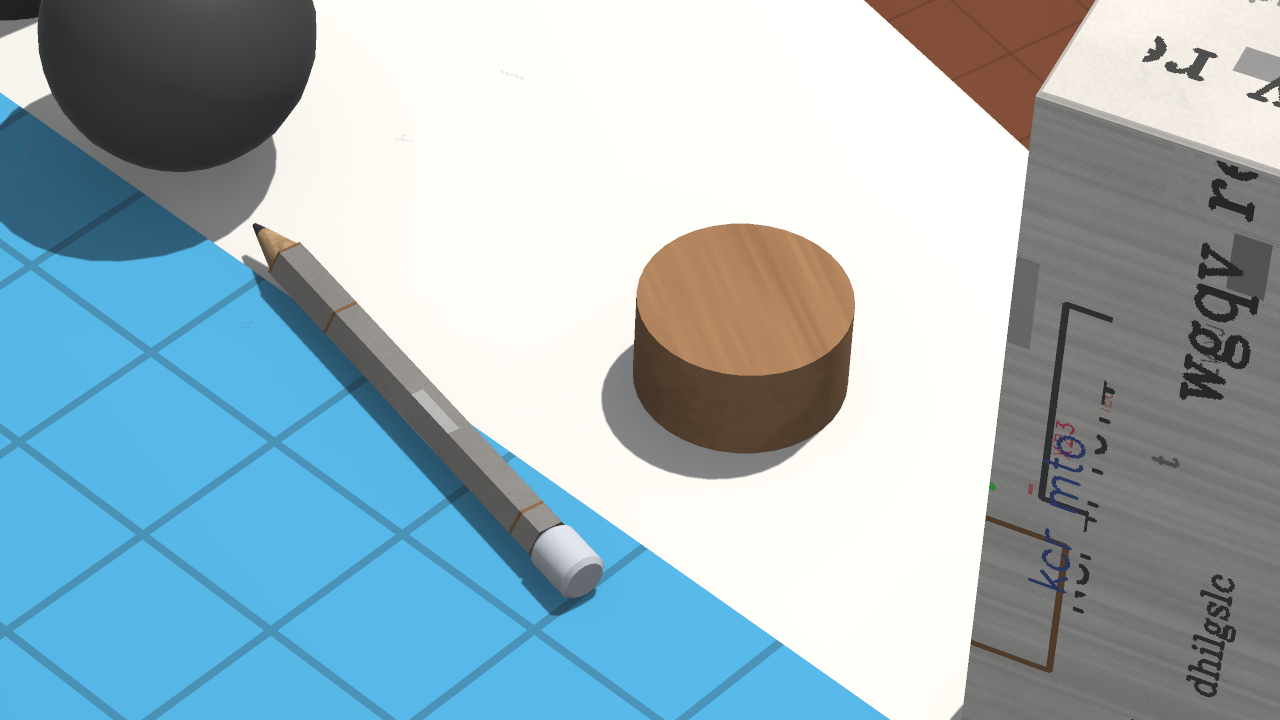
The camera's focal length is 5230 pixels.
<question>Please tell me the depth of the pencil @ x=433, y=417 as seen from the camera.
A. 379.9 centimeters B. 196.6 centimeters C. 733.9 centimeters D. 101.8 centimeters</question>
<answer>D</answer>
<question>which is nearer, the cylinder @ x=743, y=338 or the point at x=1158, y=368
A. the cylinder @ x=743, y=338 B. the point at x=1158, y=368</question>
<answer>B</answer>
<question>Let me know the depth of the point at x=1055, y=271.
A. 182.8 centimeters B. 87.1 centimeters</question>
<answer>B</answer>
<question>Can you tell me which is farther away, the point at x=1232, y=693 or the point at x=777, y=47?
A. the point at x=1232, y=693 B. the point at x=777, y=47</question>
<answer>B</answer>
